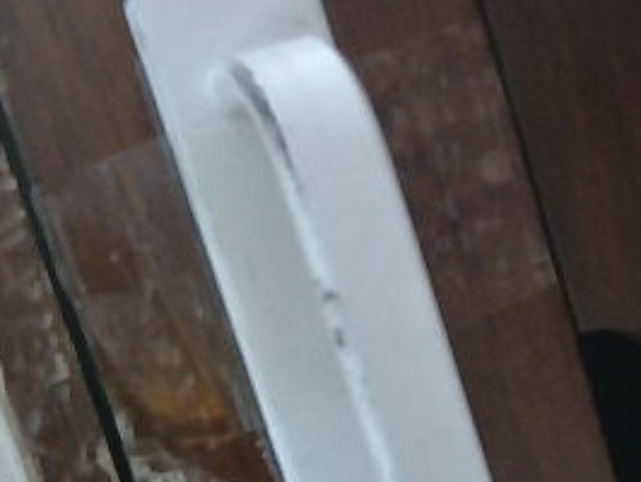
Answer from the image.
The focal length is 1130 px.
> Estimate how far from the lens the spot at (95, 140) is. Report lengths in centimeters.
around 17.5 cm
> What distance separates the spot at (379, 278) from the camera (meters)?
around 0.149 m
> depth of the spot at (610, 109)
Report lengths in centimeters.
around 19.8 cm
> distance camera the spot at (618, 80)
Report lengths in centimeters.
around 19.8 cm
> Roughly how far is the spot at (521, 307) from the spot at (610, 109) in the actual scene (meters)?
around 0.039 m
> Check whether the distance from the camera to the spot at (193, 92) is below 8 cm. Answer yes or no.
no
